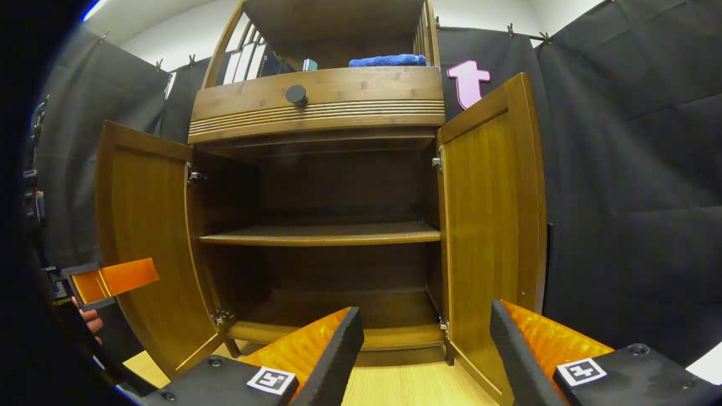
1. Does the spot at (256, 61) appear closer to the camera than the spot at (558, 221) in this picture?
yes
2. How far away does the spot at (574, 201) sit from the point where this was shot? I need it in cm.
88.9 cm
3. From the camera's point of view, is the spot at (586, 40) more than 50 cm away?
yes
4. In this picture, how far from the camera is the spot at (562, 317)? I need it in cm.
87.9 cm
